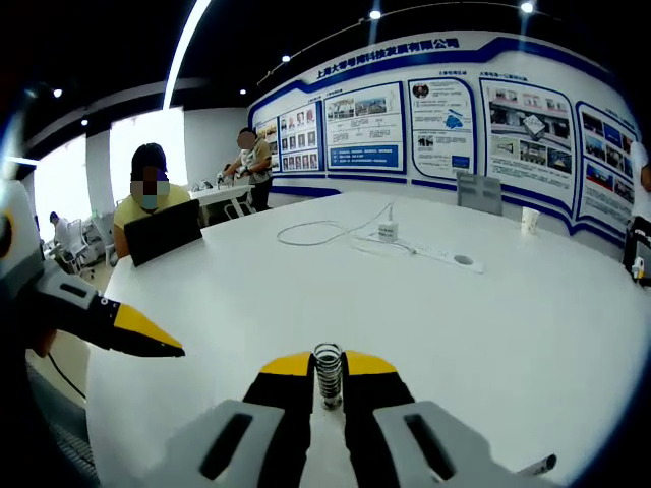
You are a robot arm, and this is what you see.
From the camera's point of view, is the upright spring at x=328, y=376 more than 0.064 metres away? yes
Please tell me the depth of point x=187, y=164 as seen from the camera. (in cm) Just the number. 338.1
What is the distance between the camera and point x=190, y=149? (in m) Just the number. 3.323
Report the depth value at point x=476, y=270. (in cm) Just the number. 30.9
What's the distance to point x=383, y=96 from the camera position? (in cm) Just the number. 185.7
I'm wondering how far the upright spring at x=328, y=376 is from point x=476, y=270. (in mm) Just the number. 326
